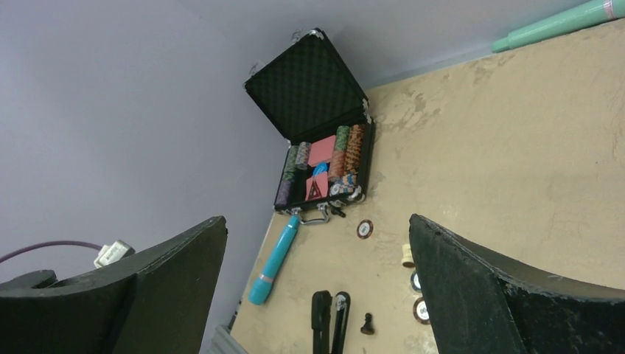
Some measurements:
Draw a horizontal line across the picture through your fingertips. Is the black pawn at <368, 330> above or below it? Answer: In the picture, the black pawn at <368, 330> is below the fingertips.
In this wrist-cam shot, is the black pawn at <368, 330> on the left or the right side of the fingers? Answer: It's right for the black pawn at <368, 330>.
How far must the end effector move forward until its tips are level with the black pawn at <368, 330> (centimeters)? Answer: The black pawn at <368, 330> is 9.9cm ahead.
